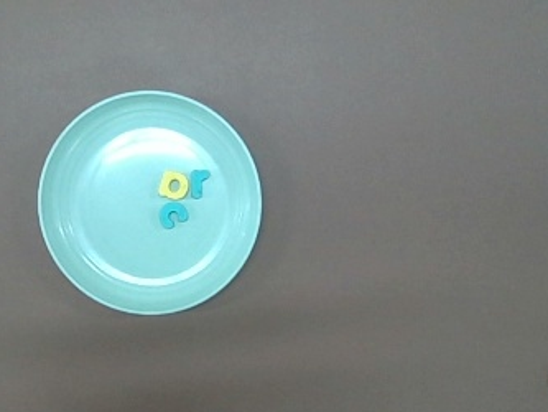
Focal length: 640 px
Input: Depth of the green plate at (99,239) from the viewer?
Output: approximately 57.2cm
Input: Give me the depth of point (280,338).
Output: approximately 60.5cm
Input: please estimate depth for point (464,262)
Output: approximately 62.5cm
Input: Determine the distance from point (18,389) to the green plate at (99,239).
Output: approximately 16.6cm
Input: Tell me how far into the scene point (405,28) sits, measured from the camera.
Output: approximately 60.6cm
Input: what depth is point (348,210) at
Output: approximately 60.8cm
